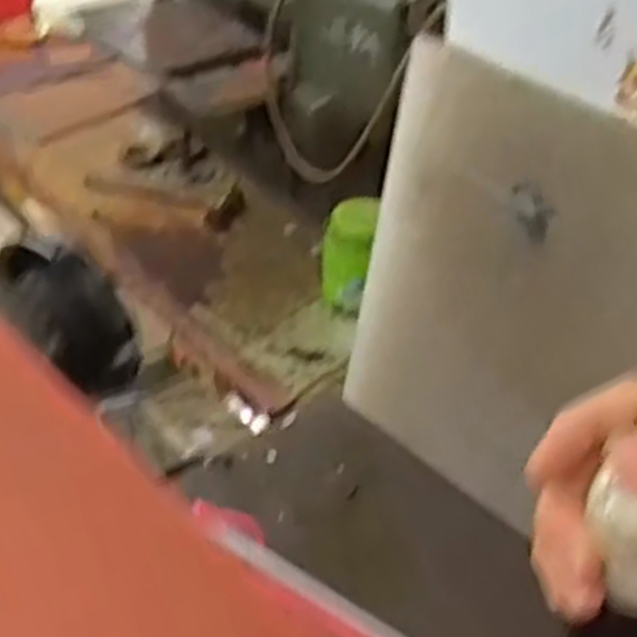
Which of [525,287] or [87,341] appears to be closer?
[87,341]

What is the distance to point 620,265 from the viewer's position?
72.4 centimetres

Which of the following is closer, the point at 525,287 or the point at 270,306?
the point at 525,287

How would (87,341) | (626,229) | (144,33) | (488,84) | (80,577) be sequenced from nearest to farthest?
1. (80,577)
2. (87,341)
3. (626,229)
4. (488,84)
5. (144,33)

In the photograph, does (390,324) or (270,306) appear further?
(270,306)

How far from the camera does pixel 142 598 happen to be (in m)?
0.308

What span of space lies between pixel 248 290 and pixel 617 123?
0.611 metres

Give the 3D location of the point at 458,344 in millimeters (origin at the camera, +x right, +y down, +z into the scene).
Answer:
(124, 24, 858)

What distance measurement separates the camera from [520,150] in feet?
2.532

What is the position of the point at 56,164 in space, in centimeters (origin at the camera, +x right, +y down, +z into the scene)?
(-39.1, -22.8, 149.0)

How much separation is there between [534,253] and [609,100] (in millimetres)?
127

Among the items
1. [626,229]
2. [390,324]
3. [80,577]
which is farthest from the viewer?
[390,324]

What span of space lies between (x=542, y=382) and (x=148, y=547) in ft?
1.781

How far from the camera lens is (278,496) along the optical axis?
2.152 ft

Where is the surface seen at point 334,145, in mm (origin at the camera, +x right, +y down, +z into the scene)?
(21, -224, 1294)

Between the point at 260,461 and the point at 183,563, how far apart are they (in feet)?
1.175

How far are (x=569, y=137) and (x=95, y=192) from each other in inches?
32.46

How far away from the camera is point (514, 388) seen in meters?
0.823

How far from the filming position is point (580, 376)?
77.4cm

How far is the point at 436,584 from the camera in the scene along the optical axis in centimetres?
58.4

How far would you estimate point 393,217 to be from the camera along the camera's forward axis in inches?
35.17

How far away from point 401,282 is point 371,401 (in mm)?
128

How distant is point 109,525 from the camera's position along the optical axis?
318 millimetres
